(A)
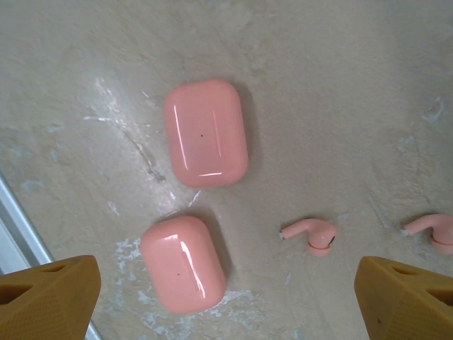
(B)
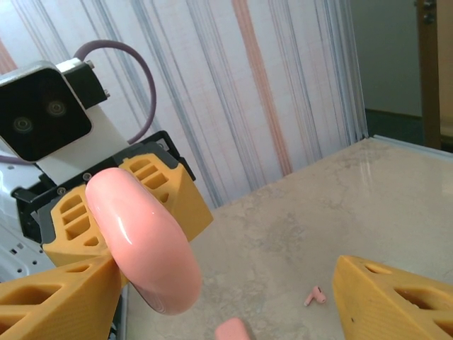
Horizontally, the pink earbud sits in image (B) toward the right.
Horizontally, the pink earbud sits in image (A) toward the right.
